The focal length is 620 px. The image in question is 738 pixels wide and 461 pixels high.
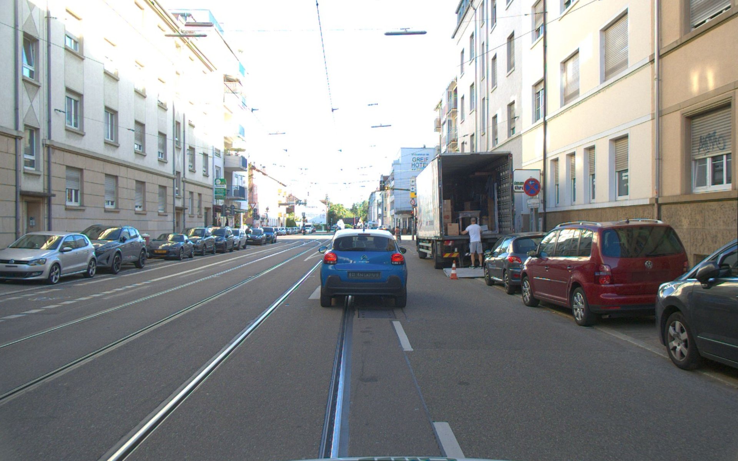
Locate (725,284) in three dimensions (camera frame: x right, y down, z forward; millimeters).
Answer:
(3584, 564, 6340)

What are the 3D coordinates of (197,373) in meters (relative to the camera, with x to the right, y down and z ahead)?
(-1.91, 1.51, 6.69)

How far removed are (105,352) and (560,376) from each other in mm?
5509

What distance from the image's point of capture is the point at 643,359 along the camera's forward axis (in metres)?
7.46

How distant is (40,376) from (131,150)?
29975 mm

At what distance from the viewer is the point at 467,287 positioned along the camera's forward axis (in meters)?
16.3

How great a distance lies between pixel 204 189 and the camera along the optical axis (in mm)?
50398

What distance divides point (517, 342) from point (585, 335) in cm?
132

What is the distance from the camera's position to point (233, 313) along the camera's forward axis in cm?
1104

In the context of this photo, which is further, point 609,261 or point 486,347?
point 609,261

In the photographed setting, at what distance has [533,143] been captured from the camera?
1048 inches

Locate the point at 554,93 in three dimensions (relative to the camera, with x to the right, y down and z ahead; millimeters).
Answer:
(6887, -4873, 23864)

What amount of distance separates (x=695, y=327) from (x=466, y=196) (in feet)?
68.9

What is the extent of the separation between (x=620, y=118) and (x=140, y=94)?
2742 centimetres

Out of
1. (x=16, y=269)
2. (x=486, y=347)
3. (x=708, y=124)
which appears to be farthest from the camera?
(x=16, y=269)

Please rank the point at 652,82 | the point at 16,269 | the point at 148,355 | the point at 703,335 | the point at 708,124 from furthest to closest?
the point at 16,269
the point at 652,82
the point at 708,124
the point at 148,355
the point at 703,335

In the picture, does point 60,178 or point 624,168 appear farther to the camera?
point 60,178

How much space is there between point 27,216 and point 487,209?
1819 cm

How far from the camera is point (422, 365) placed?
23.0 ft

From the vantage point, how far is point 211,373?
6675 millimetres

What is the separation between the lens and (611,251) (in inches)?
370

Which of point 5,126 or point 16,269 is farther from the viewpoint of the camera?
point 5,126

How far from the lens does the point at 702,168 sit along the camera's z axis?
1414cm
